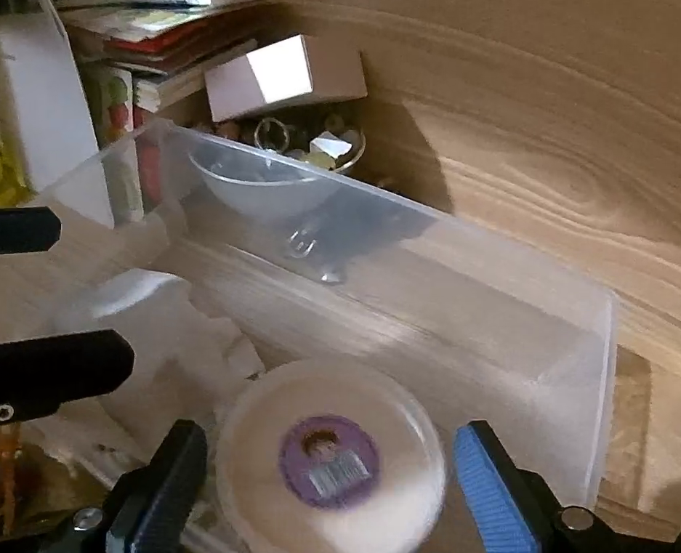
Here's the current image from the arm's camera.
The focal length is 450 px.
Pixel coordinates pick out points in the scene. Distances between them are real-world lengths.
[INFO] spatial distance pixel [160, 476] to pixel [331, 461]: 53 mm
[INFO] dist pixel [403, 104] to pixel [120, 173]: 179 mm
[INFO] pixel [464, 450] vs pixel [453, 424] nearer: pixel [464, 450]
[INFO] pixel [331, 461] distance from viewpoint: 122 mm
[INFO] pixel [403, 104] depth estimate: 279 mm
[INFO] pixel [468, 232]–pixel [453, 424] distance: 92 mm
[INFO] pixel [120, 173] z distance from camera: 221 mm
